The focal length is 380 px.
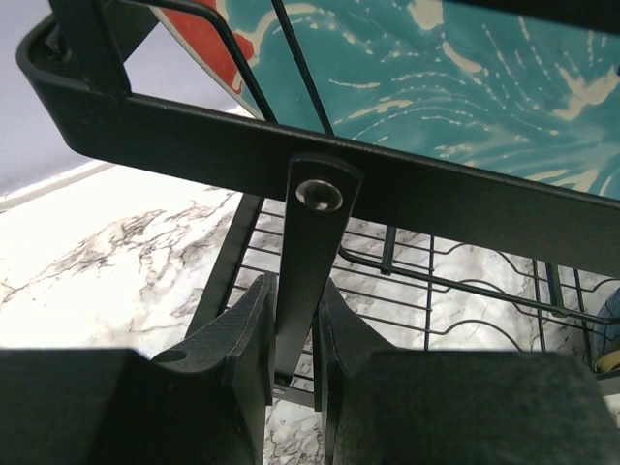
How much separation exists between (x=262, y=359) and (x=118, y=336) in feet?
0.77

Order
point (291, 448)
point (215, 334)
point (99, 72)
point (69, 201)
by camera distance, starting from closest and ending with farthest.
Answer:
point (99, 72), point (215, 334), point (291, 448), point (69, 201)

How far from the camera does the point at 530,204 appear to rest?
0.06 m

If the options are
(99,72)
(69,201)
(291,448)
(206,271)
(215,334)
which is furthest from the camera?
(69,201)

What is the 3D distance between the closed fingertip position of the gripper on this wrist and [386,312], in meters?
0.18

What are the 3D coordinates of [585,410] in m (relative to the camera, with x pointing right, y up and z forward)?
(0.022, -0.014, 0.031)

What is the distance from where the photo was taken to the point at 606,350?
28.7cm

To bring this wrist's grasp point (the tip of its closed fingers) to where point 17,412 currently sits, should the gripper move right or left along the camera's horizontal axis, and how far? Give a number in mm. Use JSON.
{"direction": "left", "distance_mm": 17}

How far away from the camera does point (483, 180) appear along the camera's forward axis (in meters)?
0.06

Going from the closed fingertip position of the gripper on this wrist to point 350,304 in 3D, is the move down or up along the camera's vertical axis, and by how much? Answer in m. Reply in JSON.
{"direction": "down", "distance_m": 0.037}

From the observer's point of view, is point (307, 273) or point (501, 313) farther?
point (501, 313)

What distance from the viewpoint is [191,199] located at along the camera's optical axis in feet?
1.15

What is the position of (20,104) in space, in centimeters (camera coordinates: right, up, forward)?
(-22.8, 10.4, 29.2)

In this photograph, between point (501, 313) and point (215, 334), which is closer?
point (215, 334)

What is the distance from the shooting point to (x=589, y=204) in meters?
0.06

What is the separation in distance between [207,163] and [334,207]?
0.03m

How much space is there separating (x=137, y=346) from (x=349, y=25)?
0.885 feet

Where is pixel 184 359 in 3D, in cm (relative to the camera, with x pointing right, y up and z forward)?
(-2.4, -2.3, 6.9)

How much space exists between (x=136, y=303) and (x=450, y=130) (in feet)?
0.89

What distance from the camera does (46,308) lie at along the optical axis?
285 mm

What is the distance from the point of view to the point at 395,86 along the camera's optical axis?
0.313ft

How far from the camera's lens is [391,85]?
95 millimetres

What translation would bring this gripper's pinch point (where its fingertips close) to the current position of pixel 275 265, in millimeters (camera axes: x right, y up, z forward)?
(-25, -6, 175)

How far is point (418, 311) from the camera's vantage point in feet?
1.04

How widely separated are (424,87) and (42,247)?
33.5 cm

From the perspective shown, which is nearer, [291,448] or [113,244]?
[291,448]

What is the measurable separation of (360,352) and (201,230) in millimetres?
282
